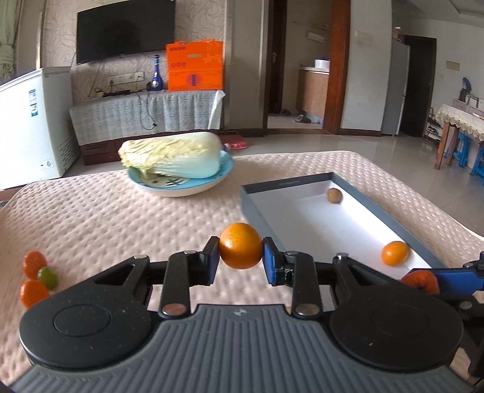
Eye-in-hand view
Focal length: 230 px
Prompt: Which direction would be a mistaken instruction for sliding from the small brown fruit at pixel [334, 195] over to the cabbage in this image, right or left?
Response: Right

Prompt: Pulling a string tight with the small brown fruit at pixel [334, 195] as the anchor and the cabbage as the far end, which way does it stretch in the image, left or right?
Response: Left

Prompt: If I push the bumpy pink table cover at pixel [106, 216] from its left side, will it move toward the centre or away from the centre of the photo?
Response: Toward the centre

